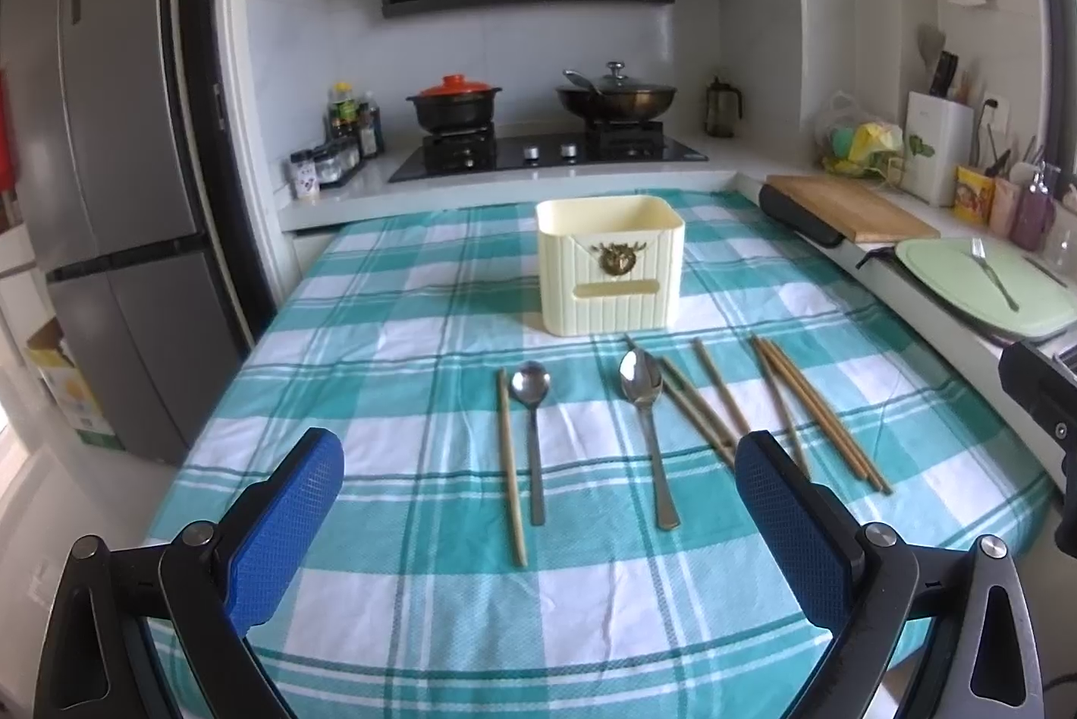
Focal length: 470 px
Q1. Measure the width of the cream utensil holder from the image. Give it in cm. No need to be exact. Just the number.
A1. 16

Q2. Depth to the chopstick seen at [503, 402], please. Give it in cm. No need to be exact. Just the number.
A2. 44

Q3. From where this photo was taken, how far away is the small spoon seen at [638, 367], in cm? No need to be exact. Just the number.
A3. 45

